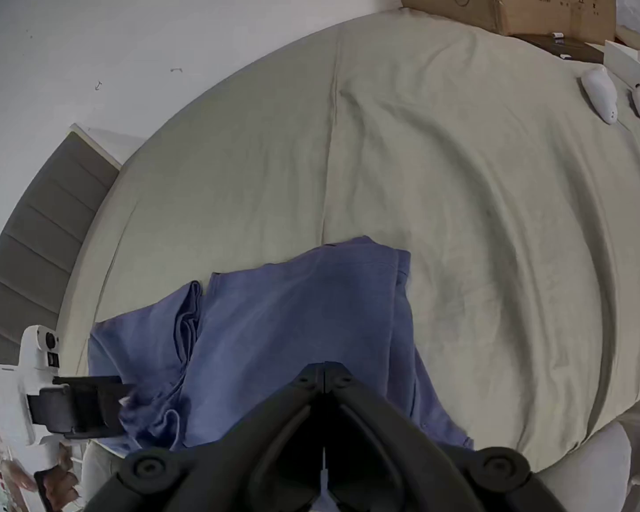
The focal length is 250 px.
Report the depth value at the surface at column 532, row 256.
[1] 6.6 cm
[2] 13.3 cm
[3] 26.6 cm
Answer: 2
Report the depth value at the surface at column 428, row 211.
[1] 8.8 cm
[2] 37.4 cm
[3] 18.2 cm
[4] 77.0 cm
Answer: 3
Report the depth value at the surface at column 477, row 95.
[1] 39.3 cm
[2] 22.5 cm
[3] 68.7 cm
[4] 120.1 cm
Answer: 2
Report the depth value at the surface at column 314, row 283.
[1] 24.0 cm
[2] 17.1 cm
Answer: 2
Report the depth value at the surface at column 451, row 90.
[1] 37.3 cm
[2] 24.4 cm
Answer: 2
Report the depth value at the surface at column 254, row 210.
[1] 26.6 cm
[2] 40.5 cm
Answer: 1
